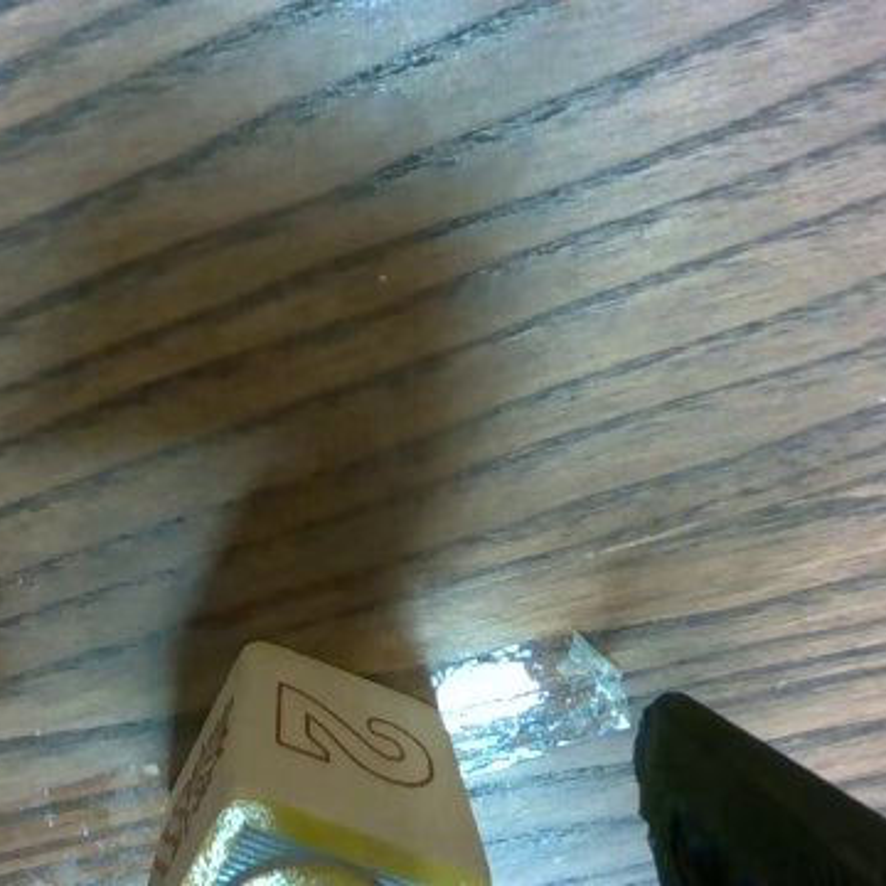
I'd like the distance from the camera to the pale yellow cube. (Unit: cm) Leave out the unit.
8.4
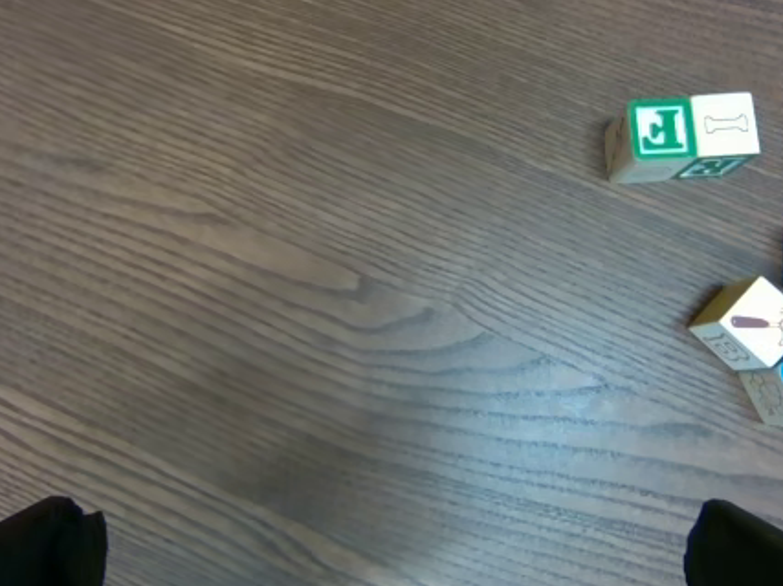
I'd like the distance from the camera to the pale wooden cube @ (750, 323). (Unit: cm) Leave out the unit.
26.5
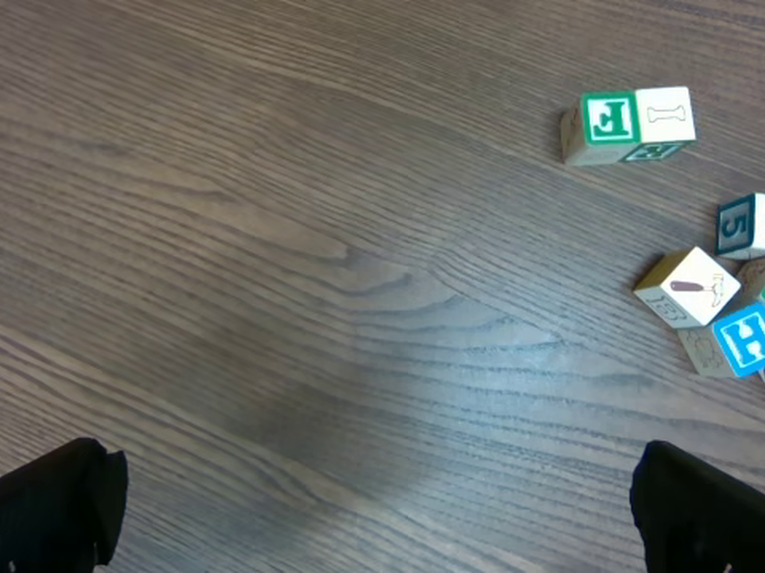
I'd like the distance from the camera to the pale wooden cube @ (687, 287). (Unit: cm) Leave out the unit.
26.5
